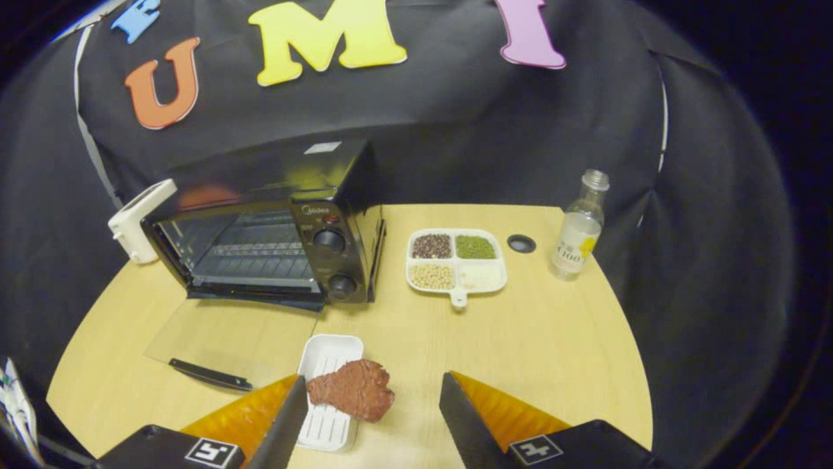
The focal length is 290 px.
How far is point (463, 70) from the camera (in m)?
0.429
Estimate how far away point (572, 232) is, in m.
0.325
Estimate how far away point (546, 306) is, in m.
0.345
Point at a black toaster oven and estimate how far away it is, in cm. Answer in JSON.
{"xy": [278, 232], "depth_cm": 48.9}
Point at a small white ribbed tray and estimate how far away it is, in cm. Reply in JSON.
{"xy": [326, 361], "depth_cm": 31.4}
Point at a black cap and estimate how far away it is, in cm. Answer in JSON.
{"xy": [521, 243], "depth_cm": 44.3}
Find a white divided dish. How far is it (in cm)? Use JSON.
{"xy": [482, 279], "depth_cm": 38.8}
